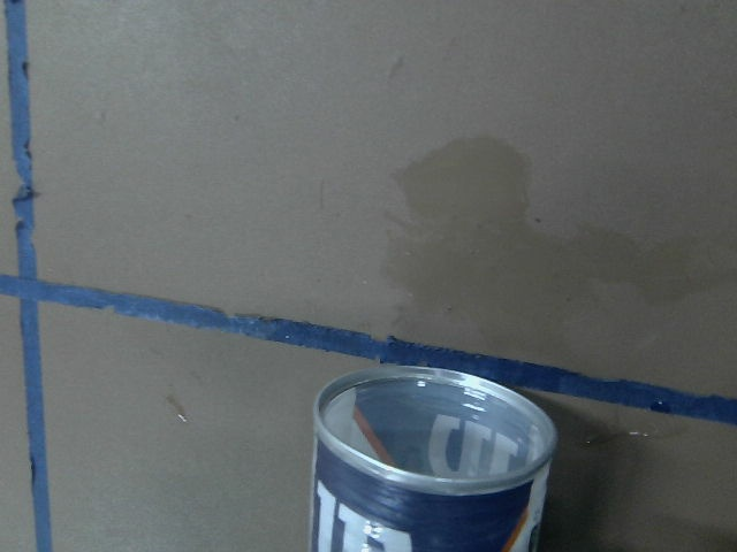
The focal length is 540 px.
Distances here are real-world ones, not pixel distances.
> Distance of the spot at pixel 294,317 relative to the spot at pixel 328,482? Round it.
around 0.08 m
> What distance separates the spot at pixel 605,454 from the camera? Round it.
around 0.20 m
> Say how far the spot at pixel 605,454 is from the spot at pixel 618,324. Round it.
around 0.05 m
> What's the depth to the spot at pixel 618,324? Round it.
around 0.19 m
